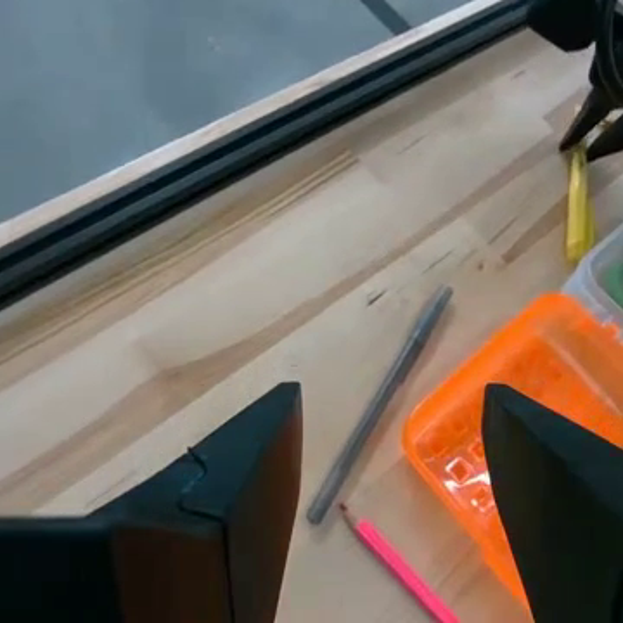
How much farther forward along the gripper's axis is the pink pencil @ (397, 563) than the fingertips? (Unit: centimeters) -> about 11.5 cm
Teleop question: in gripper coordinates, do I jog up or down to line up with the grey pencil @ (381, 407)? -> down
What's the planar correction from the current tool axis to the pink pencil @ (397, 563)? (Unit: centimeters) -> 1.2 cm to the right / 14.7 cm down
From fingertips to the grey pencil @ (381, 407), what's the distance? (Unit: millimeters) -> about 194 mm
